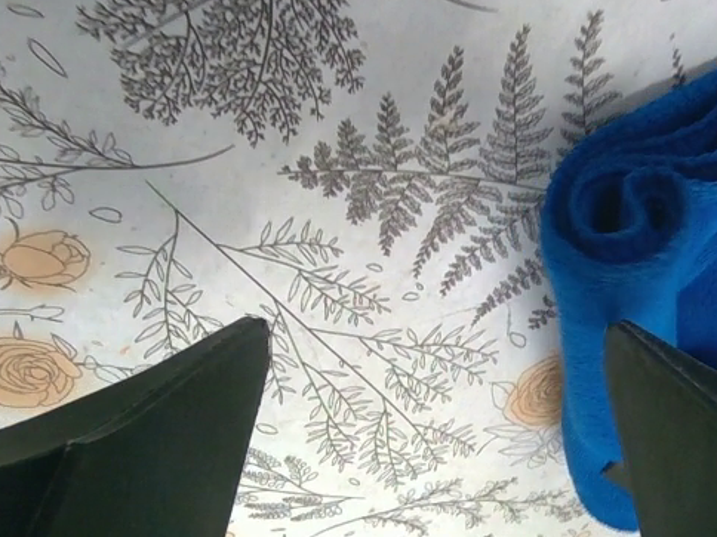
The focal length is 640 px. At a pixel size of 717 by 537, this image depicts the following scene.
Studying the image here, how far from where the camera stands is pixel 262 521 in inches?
9.83

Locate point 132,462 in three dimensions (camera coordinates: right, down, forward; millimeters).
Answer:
(-31, 27, 93)

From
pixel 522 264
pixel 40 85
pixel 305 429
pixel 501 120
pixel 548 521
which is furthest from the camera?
pixel 548 521

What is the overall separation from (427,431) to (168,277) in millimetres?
112

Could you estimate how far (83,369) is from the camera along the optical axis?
193mm

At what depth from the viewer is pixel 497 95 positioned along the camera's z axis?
0.162 m

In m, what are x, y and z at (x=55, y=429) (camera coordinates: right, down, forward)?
(-0.039, 0.021, 0.090)

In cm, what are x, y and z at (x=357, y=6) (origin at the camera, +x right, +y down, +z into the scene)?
(0.0, -6.0, 14.4)

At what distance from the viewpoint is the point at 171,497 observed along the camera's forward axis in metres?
0.105

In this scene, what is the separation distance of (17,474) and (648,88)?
0.548ft

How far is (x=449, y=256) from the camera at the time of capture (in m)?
0.191

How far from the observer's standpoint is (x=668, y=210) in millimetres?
162

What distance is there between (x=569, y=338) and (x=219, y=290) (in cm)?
10.3

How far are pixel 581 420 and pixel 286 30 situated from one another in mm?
155

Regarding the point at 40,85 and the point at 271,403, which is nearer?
the point at 40,85

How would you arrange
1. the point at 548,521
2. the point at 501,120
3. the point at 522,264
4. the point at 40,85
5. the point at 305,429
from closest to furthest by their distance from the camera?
the point at 40,85 → the point at 501,120 → the point at 522,264 → the point at 305,429 → the point at 548,521

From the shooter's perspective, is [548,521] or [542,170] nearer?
[542,170]

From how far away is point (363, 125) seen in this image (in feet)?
0.531

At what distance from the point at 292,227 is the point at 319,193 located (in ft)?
0.041

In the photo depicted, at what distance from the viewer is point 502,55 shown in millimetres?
156

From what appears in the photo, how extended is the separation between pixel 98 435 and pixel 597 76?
0.144m

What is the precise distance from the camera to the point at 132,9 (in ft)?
0.455

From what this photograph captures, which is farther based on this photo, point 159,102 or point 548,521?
point 548,521
